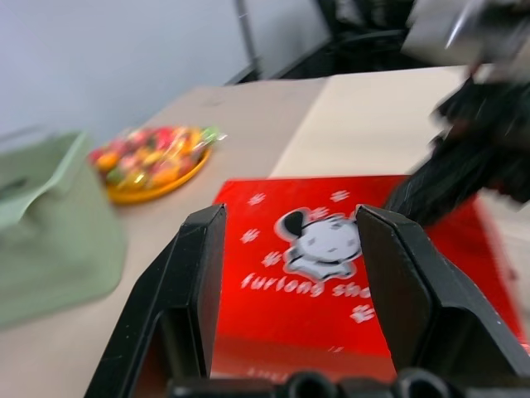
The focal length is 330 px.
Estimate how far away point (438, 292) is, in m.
0.062
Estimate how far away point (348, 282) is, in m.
0.207
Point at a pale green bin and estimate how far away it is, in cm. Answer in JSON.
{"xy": [61, 231], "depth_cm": 29.1}
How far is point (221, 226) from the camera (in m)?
0.092
